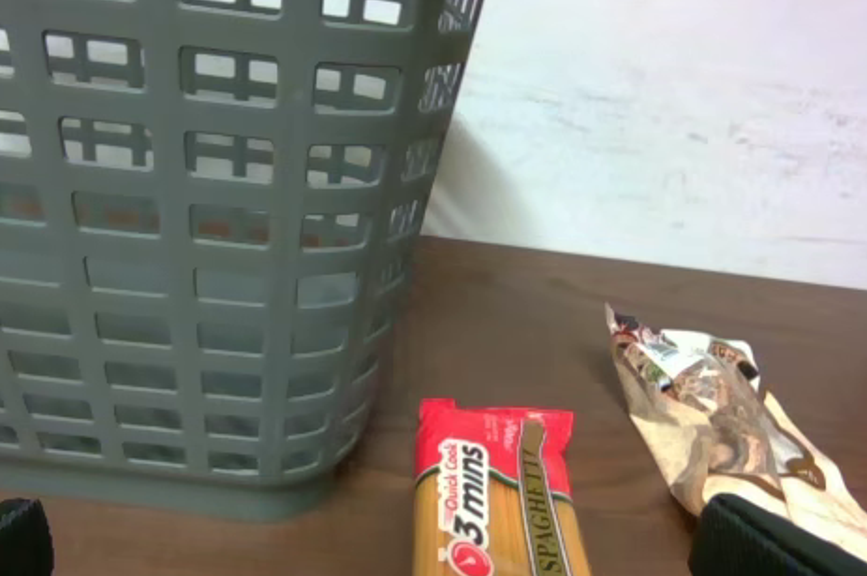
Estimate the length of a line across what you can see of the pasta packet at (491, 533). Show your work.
True size ~ 7.7 cm
Endpoints: (414, 533), (579, 533)
Apparent size = 579 - 414 = 165 px
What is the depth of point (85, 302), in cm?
20.8
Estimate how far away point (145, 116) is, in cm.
17.0
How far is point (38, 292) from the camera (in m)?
0.207
